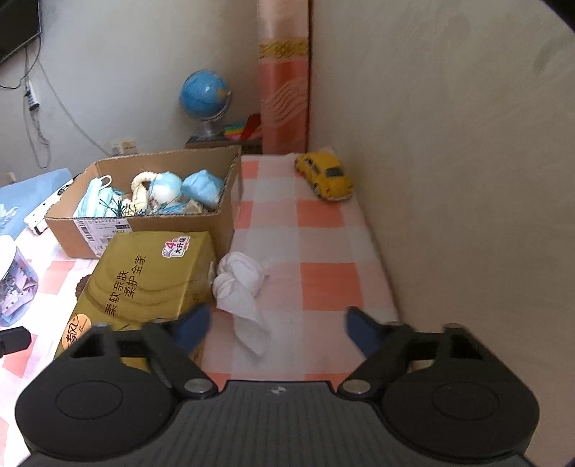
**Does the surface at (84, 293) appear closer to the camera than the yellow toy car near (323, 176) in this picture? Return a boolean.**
true

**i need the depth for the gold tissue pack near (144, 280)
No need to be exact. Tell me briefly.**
Estimated at 0.17 m.

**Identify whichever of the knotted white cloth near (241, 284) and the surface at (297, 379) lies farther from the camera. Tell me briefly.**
Farther: the knotted white cloth near (241, 284)

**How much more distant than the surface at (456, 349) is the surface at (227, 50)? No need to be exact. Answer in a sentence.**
The surface at (227, 50) is farther by 0.83 m.

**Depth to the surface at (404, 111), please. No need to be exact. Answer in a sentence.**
The surface at (404, 111) sits about 0.20 m away.

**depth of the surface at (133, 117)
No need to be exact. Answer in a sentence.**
The depth is 1.06 m.

